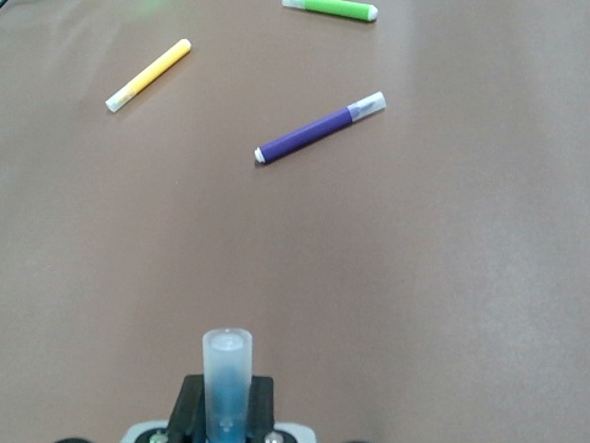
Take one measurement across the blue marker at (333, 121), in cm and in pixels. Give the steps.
Actual span ≈ 13.3 cm
Edges: (256, 158), (385, 98)
Apparent span = √((385 − 256)² + (158 − 98)²) = 142 px
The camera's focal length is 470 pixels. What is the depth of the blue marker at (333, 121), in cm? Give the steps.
Distance from the camera = focal length × actual span / apparent span = 470 × 13.3 / 142 = 44.0 cm
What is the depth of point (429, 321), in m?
0.323
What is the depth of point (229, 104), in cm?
51.5
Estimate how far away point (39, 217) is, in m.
0.500
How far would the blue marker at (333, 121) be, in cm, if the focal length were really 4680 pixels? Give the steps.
Distance from the camera = focal length × actual span / apparent span = 4680 × 13.3 / 142 = 438.3 cm
